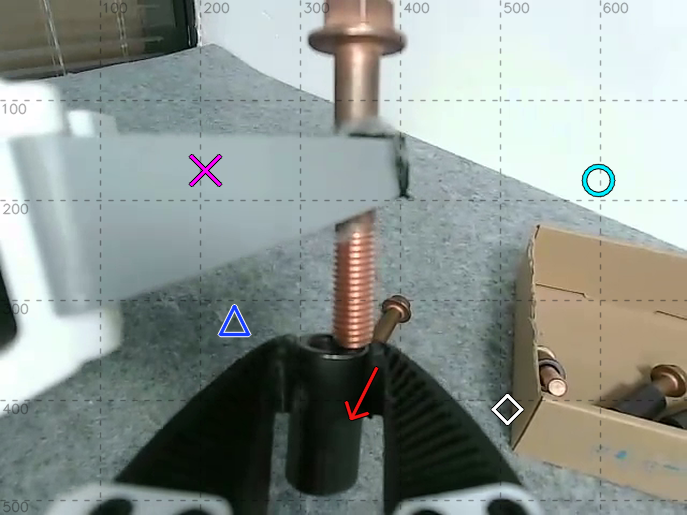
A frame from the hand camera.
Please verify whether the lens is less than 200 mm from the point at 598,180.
No.
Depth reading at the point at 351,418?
The point at 351,418 has a depth from the camera of 118 mm.
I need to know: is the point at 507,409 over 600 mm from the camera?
No.
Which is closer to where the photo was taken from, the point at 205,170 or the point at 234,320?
In the comparison between the point at 205,170 and the point at 234,320, the closer to the camera is the point at 205,170.
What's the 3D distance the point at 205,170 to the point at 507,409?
The point at 507,409 lies at a distance from the point at 205,170 of about 256 mm.
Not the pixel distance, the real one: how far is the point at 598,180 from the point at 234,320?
The point at 598,180 and the point at 234,320 are 349 mm apart.
